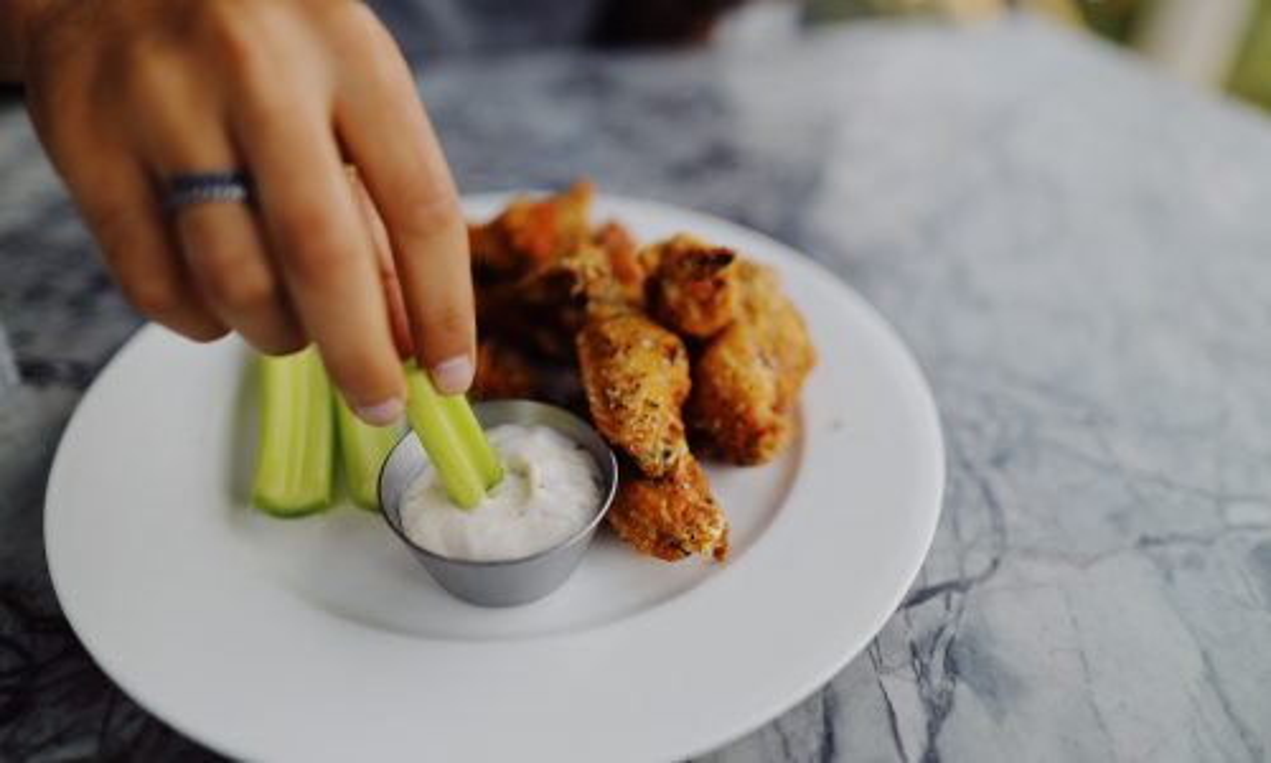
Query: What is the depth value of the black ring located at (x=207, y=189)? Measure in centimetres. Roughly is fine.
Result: 32
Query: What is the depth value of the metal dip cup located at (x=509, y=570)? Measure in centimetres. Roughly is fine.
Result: 38
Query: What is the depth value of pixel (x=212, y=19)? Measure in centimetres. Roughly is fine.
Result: 31
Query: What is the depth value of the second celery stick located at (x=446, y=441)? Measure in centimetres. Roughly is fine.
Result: 39
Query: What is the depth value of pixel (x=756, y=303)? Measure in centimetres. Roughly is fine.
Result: 46
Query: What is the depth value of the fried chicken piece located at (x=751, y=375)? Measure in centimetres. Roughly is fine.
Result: 44
